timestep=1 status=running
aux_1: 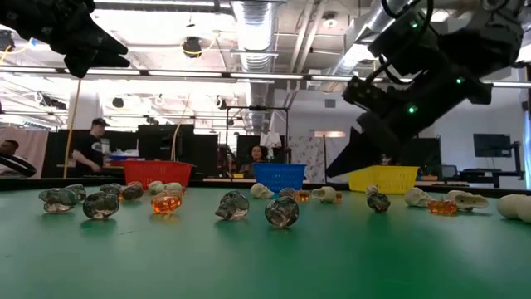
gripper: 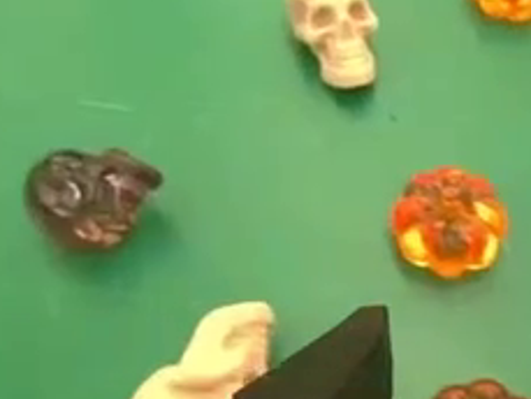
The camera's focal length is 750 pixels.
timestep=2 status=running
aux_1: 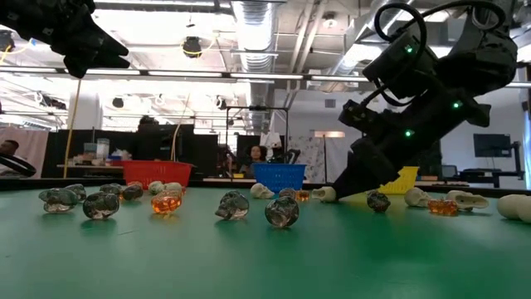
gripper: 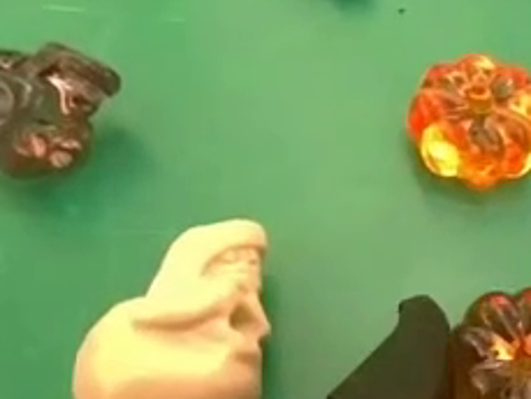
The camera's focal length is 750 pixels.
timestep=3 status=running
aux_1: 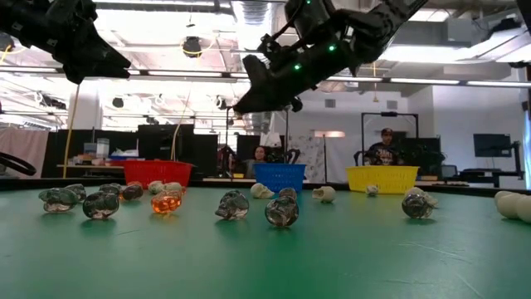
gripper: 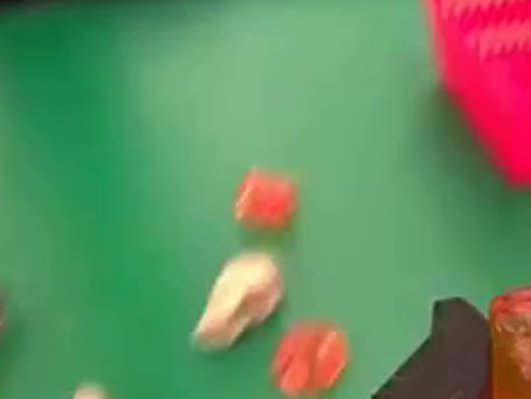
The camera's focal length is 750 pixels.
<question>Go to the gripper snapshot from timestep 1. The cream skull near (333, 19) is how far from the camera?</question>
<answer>Approximately 17.6 centimetres</answer>
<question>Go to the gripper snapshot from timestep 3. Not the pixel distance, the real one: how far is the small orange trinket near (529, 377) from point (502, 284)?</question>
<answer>Approximately 20.1 centimetres</answer>
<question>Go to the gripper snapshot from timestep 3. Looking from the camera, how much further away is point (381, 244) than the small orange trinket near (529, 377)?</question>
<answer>Approximately 21.3 centimetres</answer>
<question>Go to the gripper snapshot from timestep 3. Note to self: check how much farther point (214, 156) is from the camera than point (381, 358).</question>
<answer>Approximately 8.2 centimetres</answer>
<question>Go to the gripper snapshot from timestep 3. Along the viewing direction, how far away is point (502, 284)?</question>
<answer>Approximately 27.9 centimetres</answer>
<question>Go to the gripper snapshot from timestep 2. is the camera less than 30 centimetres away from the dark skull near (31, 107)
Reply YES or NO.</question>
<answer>YES</answer>
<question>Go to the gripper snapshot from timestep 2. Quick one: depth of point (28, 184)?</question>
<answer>Approximately 12.7 centimetres</answer>
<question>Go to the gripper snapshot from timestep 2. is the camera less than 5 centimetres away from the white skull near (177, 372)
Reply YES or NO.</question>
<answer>NO</answer>
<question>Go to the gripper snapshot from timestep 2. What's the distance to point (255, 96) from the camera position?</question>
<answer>Approximately 13.2 centimetres</answer>
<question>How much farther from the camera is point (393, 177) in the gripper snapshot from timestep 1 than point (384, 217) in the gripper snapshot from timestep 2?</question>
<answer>4.2 centimetres</answer>
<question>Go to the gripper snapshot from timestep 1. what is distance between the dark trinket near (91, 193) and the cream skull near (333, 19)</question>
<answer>Approximately 6.6 centimetres</answer>
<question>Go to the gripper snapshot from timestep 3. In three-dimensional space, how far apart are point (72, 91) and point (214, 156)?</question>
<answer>Approximately 8.4 centimetres</answer>
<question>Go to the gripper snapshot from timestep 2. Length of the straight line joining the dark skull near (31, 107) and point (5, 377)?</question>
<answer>Approximately 3.8 centimetres</answer>
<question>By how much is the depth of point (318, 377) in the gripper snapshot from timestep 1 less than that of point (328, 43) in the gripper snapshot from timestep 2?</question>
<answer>5.3 centimetres</answer>
